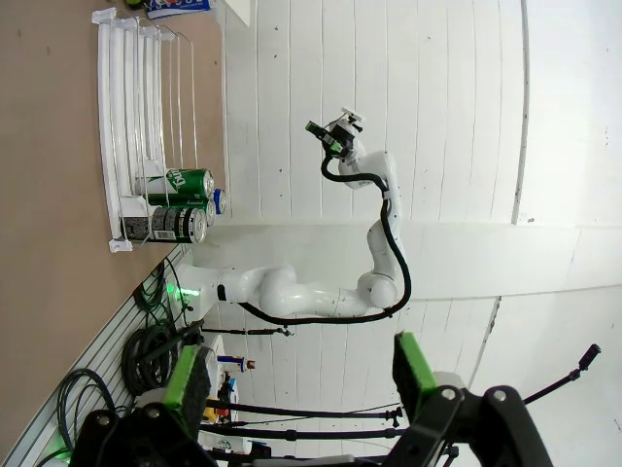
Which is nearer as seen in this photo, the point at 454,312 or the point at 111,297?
the point at 111,297

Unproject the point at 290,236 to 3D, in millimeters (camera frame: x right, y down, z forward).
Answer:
(-120, -5, 2250)

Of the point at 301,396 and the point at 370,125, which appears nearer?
the point at 370,125

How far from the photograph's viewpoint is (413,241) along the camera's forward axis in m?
2.289

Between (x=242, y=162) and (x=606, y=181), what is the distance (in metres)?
2.774

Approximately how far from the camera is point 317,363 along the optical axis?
8.802ft

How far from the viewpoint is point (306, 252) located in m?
2.280

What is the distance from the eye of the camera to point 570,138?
1984 millimetres

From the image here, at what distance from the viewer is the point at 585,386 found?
2670mm

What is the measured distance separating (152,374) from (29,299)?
607 millimetres

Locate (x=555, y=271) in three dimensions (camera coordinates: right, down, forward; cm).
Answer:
(196.2, 27.2, 231.3)

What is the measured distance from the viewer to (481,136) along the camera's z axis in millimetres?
2053

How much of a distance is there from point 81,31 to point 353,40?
6.040 feet

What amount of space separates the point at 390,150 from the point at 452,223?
0.664 m

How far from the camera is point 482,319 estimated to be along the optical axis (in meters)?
2.497

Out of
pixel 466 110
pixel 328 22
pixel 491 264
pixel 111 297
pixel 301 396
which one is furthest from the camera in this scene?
pixel 301 396

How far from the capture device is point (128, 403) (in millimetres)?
745

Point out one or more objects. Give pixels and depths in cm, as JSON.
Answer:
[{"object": "white wall", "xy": [437, 127], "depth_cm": 204.3}]
